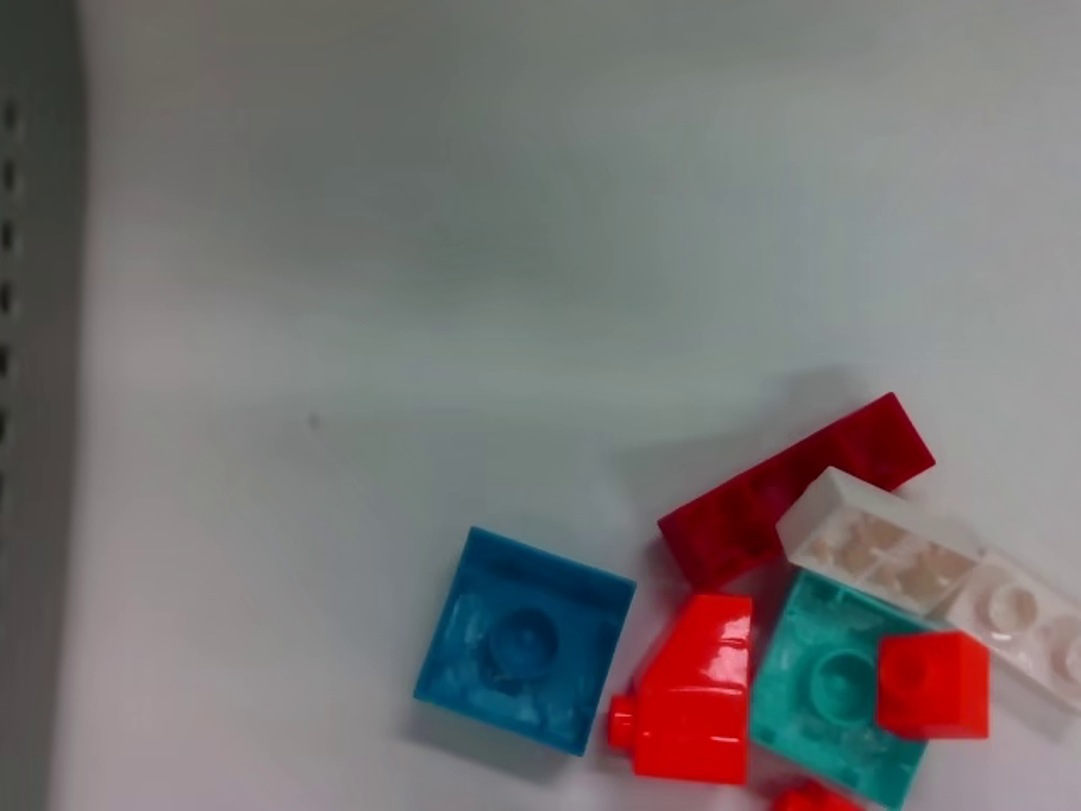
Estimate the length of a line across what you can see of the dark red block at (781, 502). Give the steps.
Actual size ≈ 4.9 cm
Edge pixels: (676, 562), (914, 429)
Size in the image = √((914 − 676)² + (562 − 429)²) = 273 px
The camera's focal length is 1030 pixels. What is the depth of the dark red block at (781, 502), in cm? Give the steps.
Depth = focal length × actual size / size in the image = 1030 × 4.9 / 273 = 18.5 cm
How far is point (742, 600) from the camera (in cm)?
17.9
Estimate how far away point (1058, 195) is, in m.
0.202
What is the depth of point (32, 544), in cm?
17.2
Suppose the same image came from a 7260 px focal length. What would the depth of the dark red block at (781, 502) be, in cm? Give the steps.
Depth = focal length × actual size / size in the image = 7260 × 4.9 / 273 = 130.3 cm
